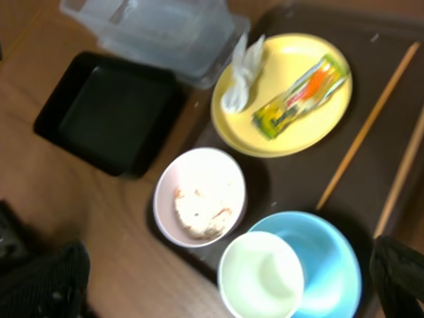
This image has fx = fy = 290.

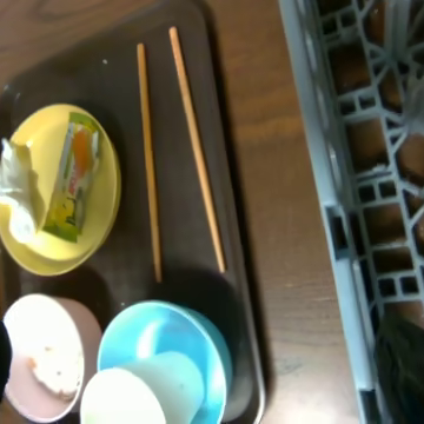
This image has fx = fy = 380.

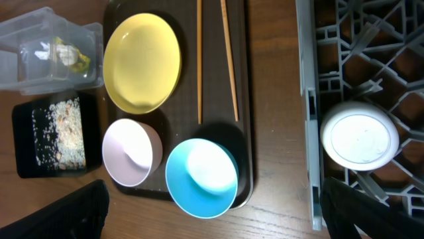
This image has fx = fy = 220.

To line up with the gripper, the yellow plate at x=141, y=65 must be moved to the right in this image.
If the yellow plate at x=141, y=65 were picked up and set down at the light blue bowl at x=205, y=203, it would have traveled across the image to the right.
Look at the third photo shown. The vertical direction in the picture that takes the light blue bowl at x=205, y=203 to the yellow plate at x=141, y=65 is up.
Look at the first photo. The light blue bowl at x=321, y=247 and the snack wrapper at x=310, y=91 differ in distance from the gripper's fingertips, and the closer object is the light blue bowl.
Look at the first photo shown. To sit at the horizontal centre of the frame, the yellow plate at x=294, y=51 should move left.
